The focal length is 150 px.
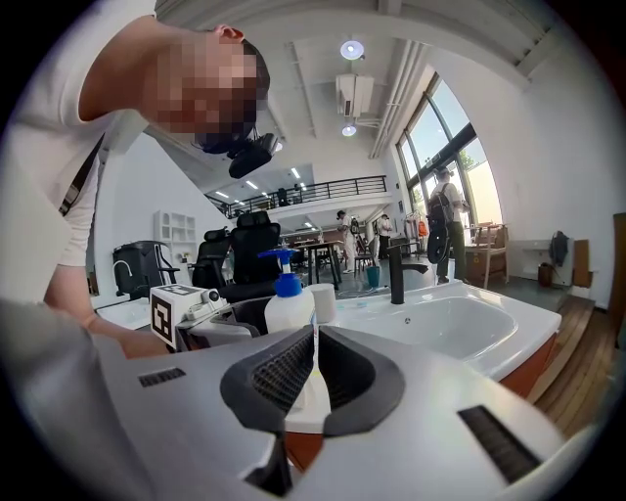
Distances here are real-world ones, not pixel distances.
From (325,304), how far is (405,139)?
6.819 meters

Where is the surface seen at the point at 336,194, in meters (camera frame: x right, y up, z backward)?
(0.921, 2.749, -6.578)

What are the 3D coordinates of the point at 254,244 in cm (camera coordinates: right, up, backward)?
(-64.9, 9.0, -145.6)

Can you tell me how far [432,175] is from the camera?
133.92 inches

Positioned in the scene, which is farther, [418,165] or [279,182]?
[279,182]

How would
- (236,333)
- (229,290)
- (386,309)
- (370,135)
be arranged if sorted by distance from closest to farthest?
(236,333) < (386,309) < (229,290) < (370,135)

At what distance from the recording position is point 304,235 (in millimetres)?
7616

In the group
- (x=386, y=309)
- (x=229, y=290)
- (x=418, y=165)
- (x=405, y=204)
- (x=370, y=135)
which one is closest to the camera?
(x=386, y=309)

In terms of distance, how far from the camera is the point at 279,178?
704.2 centimetres

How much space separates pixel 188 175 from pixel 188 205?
567.8cm

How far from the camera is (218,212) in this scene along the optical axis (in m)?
4.336

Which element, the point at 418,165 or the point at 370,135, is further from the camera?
the point at 370,135

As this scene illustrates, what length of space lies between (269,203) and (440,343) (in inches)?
312.49

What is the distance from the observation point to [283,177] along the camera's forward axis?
7.035 meters

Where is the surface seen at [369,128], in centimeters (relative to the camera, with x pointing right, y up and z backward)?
(243.1, 582.5, -546.5)

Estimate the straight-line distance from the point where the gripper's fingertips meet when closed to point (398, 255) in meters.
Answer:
0.400

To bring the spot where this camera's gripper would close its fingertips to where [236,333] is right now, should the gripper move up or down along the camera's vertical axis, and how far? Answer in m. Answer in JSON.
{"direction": "down", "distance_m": 0.026}

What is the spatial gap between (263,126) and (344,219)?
19.071 feet

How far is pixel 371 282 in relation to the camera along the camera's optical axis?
2298mm

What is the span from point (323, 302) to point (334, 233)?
7584 mm

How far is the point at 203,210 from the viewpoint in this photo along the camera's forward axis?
11.893 feet

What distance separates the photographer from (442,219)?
4.629 ft

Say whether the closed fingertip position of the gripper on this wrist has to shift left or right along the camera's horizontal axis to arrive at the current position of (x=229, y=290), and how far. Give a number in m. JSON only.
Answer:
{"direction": "left", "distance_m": 0.698}

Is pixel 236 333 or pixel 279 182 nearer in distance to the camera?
pixel 236 333

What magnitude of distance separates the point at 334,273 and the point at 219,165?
8615 millimetres

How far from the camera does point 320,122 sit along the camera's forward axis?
5291 millimetres

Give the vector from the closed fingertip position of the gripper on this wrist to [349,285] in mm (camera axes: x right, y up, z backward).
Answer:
(584, -526, -2450)
